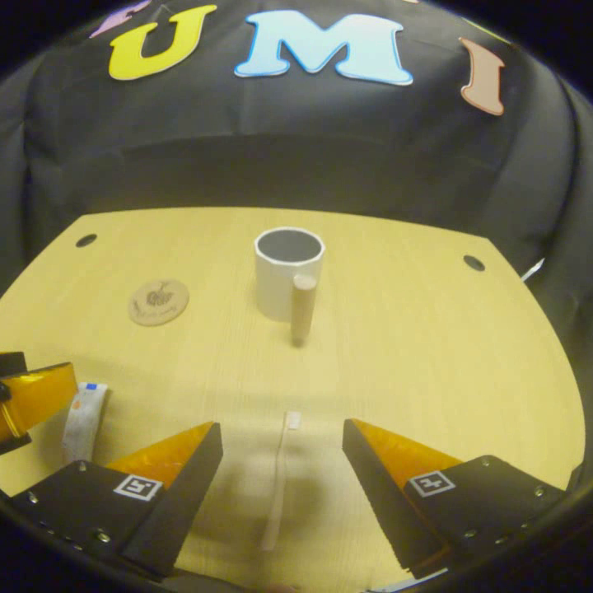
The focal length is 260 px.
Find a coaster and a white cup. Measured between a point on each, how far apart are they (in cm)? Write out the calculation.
Coaster: at (156, 301), depth ≈ 35.9 cm
White cup: at (288, 248), depth ≈ 34.2 cm
Gap across the image ≈ 21.0 cm
Depth gap = 35.9 - 34.2 = 1.7 cm
Straight-line distance = √(gap across the image² + depth gap²) = √(21.0² + 1.7²) = 21.1 cm
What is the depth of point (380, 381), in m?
0.288
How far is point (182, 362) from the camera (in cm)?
29.4
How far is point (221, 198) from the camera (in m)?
0.566
